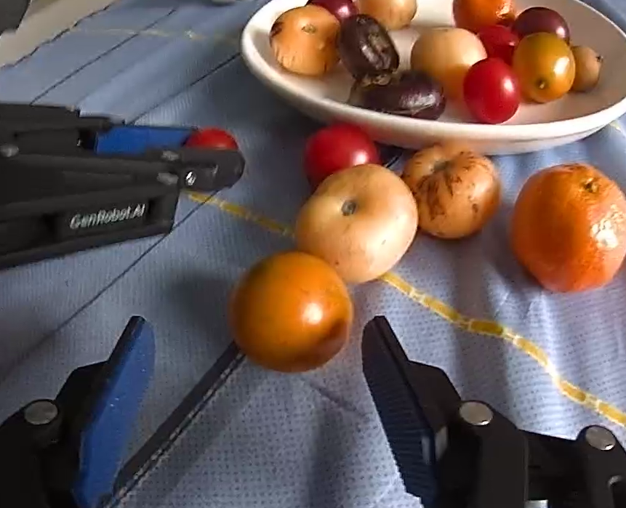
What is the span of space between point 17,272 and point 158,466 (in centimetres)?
13.2

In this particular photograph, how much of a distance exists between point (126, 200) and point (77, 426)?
0.250 feet

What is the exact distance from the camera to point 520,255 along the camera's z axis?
0.153 meters

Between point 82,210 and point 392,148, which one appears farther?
point 392,148

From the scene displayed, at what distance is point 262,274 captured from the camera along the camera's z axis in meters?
0.134

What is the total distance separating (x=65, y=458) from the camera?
60mm

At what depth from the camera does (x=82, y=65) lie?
36.6cm

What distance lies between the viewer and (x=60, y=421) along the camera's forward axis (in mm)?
67

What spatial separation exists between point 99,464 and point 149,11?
516 millimetres

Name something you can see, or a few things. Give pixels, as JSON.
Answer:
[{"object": "tomato", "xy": [211, 139]}]

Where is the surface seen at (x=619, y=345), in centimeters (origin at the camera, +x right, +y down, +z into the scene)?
(11.5, 3.6, 13.6)

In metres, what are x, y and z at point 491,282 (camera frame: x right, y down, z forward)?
(0.068, 0.012, 0.160)

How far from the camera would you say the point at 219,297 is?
173 mm

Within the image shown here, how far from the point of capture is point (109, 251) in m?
0.194

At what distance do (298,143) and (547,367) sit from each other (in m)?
0.162

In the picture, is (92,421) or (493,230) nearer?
(92,421)

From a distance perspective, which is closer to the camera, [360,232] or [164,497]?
[164,497]

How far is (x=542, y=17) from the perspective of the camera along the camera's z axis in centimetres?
22.0
